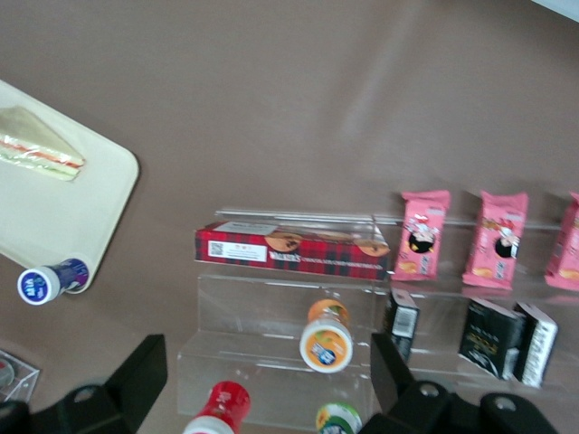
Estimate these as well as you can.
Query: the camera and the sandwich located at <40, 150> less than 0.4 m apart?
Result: No.
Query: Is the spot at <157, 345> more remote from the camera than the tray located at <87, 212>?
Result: No.
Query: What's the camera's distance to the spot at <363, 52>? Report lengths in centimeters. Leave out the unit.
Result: 49.3
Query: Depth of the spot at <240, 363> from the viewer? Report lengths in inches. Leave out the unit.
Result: 16.1
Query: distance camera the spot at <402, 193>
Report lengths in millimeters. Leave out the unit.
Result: 506
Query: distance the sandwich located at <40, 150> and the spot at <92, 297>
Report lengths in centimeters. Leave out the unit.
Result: 25.3
